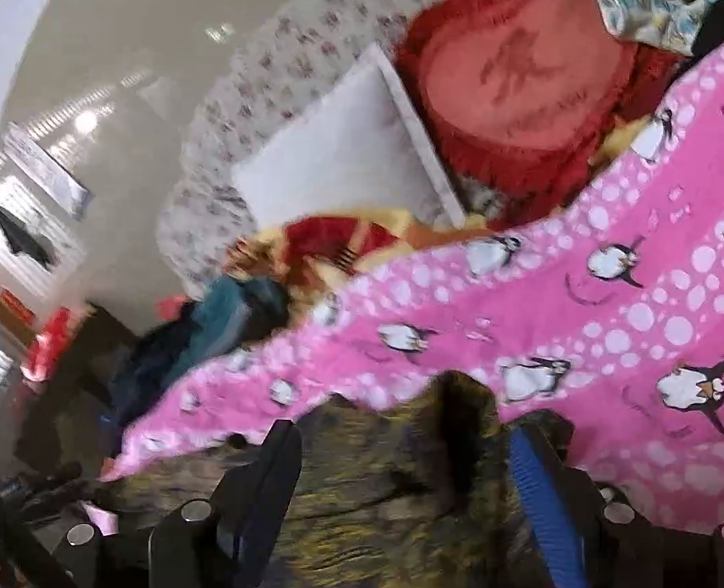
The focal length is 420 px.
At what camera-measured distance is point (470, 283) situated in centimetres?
34.8

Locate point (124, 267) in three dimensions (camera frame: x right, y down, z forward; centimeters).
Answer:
(-99.1, -12.2, 155.4)

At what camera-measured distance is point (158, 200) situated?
4.309 feet

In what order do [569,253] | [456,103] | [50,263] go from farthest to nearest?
1. [50,263]
2. [456,103]
3. [569,253]

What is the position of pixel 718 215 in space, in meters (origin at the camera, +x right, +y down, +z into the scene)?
(0.224, -0.055, 0.194)

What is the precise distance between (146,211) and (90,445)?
1670 mm

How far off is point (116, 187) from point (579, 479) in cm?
159.5

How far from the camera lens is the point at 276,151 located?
2.402ft

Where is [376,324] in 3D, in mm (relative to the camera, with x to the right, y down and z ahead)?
(13, 28, 385)

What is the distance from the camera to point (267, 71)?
2.393 feet

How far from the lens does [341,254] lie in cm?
59.7

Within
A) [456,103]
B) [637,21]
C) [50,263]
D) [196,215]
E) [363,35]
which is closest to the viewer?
[637,21]

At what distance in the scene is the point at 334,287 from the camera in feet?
1.813

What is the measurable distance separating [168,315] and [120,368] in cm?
69.1

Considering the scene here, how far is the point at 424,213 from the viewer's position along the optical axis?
0.637m

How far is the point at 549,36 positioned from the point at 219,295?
2.265 ft

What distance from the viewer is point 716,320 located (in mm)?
171

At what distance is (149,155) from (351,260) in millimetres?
1006

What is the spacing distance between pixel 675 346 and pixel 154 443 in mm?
634

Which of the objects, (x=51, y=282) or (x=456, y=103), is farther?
(x=51, y=282)

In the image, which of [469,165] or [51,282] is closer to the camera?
[469,165]

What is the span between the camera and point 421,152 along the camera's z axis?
0.622 metres

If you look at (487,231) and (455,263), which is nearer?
(455,263)
